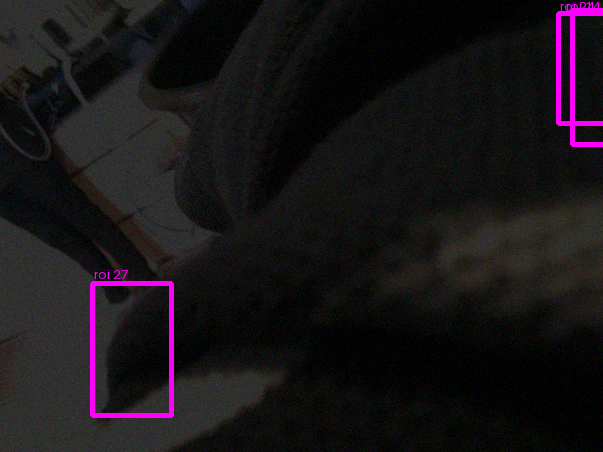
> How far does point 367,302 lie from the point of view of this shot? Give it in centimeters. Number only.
6.1
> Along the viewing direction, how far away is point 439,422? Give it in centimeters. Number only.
5.8
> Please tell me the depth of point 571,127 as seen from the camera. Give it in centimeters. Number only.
6.3
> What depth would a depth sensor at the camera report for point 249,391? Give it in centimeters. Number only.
6.2
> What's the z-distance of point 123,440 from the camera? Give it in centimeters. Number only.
6.4
